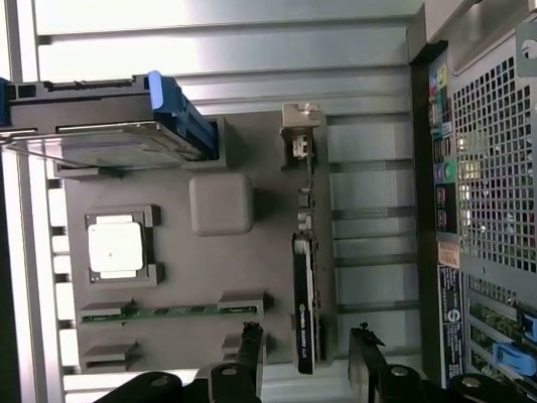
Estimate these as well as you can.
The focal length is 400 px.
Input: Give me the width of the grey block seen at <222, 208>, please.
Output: Just about 2.9 cm.
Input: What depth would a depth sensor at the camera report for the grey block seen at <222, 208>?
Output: Close to 18.7 cm.
